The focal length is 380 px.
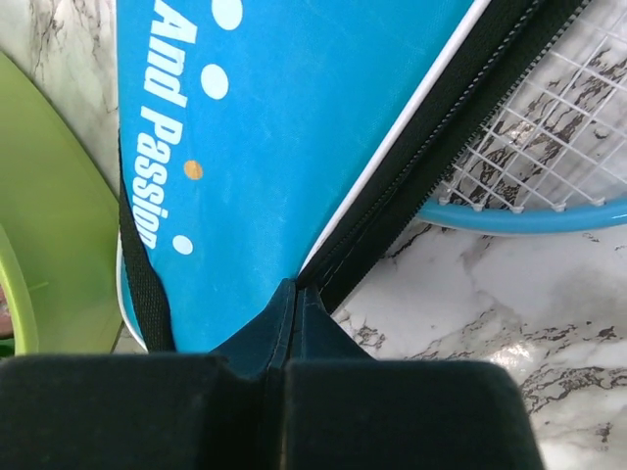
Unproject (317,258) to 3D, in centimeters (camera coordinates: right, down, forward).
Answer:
(0.1, 0.7, 13.8)

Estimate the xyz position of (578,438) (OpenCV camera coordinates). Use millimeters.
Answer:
(90, 68, 129)

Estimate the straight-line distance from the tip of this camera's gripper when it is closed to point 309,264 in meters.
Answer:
0.014

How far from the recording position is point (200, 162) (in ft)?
0.499

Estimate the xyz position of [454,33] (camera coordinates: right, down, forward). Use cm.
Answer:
(3.7, -5.5, 10.1)

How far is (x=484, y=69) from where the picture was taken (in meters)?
0.104

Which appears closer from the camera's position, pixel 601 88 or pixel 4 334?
pixel 601 88

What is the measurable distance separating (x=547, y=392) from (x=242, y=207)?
128mm

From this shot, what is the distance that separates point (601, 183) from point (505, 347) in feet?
0.204

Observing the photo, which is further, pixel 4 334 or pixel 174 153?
pixel 4 334

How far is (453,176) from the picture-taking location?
0.127m

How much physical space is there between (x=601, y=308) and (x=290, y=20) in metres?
0.129

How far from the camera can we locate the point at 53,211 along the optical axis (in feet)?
0.650

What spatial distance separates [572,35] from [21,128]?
0.262m

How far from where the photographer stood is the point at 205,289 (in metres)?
0.175

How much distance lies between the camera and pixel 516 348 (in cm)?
13.2

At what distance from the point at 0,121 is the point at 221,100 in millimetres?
157

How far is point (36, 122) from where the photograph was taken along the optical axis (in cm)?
22.8

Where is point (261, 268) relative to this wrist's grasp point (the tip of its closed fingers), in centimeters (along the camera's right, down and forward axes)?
(-1.6, -0.7, 0.6)

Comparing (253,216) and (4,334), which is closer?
(253,216)

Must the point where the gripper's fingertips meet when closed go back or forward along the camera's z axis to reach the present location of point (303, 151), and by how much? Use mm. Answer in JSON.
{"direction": "back", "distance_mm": 18}

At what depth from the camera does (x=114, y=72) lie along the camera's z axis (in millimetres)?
214

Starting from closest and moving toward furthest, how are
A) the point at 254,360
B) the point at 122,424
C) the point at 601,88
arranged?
the point at 122,424 → the point at 254,360 → the point at 601,88

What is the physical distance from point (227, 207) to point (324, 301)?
54 millimetres

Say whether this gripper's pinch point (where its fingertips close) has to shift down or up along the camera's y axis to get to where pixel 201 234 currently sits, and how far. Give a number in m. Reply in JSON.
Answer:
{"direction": "up", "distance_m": 0.021}

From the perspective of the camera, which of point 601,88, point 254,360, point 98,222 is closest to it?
point 254,360

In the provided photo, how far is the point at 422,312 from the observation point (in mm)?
149
